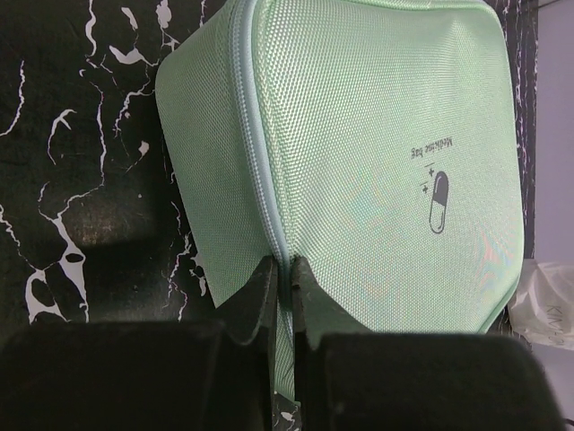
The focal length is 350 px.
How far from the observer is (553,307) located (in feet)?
1.60

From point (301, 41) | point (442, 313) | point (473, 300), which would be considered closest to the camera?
point (301, 41)

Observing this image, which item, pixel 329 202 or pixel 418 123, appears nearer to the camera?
pixel 329 202

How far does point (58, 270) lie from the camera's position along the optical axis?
163 mm

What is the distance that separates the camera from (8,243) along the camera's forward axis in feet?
0.50

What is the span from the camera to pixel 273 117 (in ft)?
0.42

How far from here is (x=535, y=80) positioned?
637 mm

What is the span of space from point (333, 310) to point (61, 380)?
0.07 metres

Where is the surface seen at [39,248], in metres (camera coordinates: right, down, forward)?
(-0.114, 0.013, 0.158)

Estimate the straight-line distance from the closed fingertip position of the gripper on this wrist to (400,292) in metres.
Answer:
0.07

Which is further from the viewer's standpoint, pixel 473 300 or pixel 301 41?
pixel 473 300

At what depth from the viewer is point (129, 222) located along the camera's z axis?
18.4 cm

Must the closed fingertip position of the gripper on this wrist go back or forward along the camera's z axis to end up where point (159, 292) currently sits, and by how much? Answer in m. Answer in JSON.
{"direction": "forward", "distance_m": 0.045}

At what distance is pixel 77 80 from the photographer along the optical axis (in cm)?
16.7

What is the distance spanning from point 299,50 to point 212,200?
0.235 ft

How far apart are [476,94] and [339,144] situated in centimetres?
14.4

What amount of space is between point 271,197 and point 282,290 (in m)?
0.04

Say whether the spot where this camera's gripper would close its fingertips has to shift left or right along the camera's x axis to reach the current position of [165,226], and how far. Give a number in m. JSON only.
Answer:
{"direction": "left", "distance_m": 0.067}

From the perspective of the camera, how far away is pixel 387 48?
17.3 cm

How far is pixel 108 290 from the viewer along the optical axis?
0.582 ft

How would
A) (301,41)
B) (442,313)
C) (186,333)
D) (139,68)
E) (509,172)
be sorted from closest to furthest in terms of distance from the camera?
(186,333), (301,41), (139,68), (442,313), (509,172)

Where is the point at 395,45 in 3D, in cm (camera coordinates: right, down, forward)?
(5.4, -8.8, 17.7)

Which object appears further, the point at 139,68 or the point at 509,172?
the point at 509,172

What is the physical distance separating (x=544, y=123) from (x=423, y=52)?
2.083 feet

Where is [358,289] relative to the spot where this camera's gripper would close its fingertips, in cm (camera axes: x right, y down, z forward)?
(3.5, 1.4, 1.4)

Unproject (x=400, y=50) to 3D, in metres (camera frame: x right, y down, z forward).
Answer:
(0.058, -0.087, 0.180)

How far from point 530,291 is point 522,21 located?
447mm
